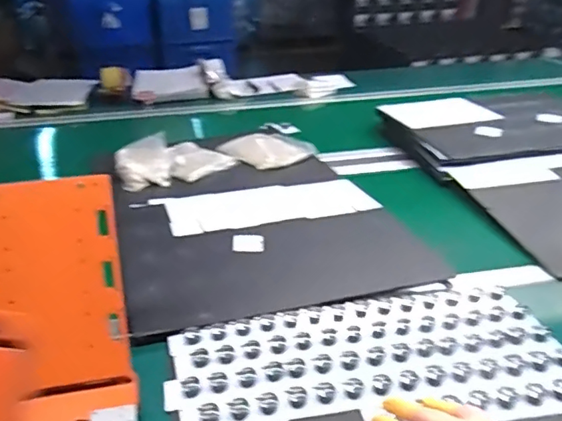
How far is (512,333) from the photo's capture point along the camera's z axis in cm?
69.2

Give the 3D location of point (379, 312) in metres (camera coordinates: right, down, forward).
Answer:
(0.134, 0.140, 0.719)

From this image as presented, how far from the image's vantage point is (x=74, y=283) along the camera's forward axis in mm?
569

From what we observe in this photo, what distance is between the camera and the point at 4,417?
200mm

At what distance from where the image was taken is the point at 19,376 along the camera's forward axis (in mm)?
208

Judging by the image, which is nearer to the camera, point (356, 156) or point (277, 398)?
point (277, 398)

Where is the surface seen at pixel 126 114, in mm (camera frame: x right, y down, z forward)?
(-459, -285, 1537)

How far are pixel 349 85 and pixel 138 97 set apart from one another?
26.56 inches

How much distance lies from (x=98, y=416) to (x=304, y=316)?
0.960ft

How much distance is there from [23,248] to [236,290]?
0.321 meters

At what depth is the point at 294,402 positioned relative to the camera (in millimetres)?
581

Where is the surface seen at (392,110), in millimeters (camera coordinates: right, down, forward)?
(276, -248, 1347)

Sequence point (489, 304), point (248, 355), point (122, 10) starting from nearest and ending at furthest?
point (248, 355), point (489, 304), point (122, 10)

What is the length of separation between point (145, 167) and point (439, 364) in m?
0.699

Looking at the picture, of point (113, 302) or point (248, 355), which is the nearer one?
point (113, 302)

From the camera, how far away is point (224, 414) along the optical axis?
0.561m

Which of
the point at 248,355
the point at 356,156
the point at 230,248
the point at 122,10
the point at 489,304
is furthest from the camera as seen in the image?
the point at 122,10

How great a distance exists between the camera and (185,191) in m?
1.032

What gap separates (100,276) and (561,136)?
106.0cm

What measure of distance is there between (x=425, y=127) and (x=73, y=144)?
38.12 inches

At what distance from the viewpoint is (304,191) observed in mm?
1020

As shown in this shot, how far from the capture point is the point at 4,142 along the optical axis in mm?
1401

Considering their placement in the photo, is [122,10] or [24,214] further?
[122,10]
